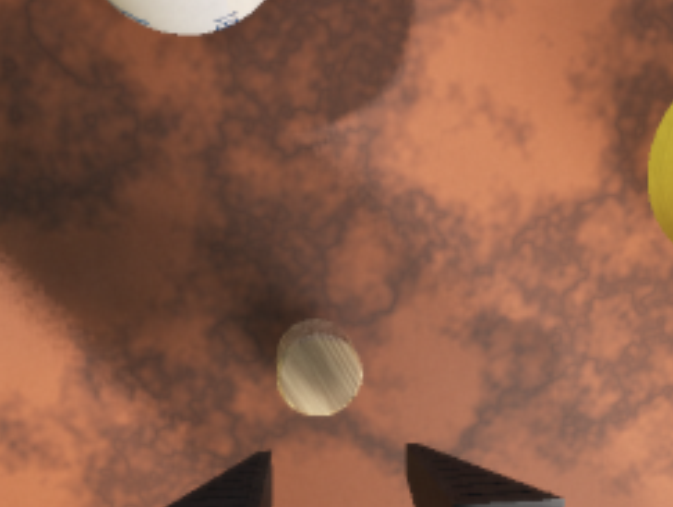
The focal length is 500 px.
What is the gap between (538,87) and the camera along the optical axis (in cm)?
19.5

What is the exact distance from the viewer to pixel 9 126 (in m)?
0.17

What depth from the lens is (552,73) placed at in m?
0.20

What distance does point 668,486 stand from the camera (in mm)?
224

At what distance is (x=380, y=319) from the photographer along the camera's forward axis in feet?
0.65

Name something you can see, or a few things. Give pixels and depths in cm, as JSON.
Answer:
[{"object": "cylinder", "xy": [317, 367], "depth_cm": 17.2}]

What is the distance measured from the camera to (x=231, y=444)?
0.20 metres
